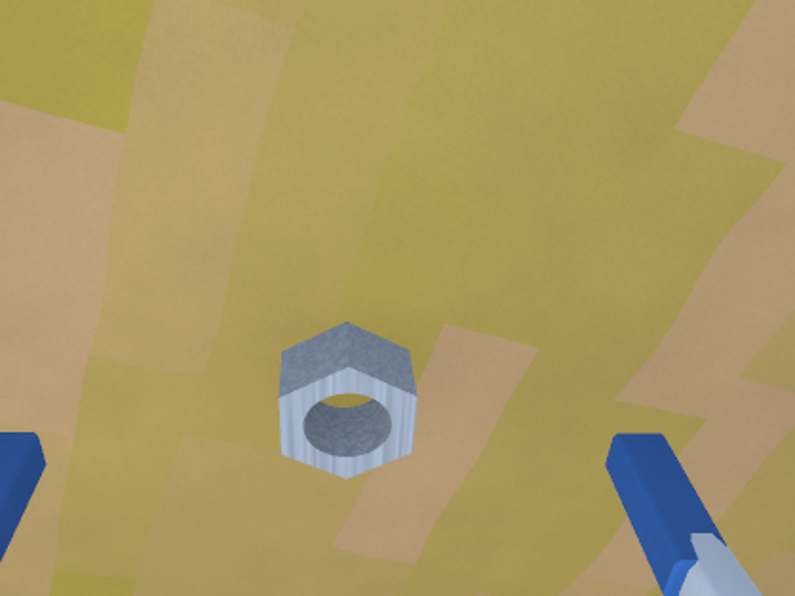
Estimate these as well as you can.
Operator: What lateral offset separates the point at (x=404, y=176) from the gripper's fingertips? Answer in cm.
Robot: 1.3 cm to the right
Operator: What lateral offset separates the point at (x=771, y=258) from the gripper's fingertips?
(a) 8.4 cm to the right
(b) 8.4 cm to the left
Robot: (a) 8.4 cm to the right
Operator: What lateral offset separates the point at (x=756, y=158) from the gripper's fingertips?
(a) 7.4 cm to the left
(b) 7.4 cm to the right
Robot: (b) 7.4 cm to the right
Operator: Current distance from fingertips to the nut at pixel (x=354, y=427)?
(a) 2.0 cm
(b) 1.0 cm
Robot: (a) 2.0 cm
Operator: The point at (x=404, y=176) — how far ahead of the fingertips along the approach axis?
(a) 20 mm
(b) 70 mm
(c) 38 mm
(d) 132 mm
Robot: (a) 20 mm
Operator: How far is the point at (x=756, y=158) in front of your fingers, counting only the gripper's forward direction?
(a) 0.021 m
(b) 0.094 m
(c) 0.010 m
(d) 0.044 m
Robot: (a) 0.021 m
